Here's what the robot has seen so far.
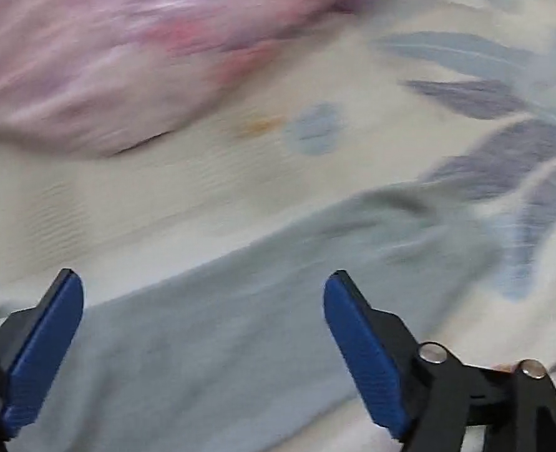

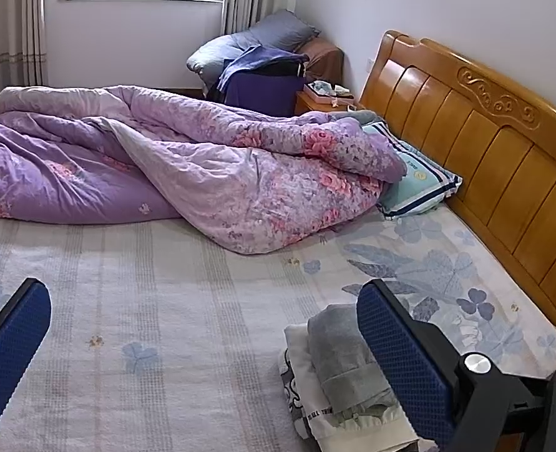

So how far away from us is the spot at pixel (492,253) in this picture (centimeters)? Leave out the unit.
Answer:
139.9
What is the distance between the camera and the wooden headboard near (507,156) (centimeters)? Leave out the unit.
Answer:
134.5
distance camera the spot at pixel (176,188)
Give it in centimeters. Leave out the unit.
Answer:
119.5
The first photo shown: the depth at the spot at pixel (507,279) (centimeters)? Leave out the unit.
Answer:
33.6
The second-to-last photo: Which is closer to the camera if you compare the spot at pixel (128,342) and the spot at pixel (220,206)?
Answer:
spot at pixel (128,342)
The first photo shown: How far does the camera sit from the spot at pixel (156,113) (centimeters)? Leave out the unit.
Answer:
40.7
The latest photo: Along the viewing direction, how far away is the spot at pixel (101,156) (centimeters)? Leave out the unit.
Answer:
126.7
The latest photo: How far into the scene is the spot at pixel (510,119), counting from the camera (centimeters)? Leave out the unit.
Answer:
132.5
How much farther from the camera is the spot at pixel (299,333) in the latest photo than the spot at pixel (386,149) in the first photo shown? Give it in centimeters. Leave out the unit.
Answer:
40.2
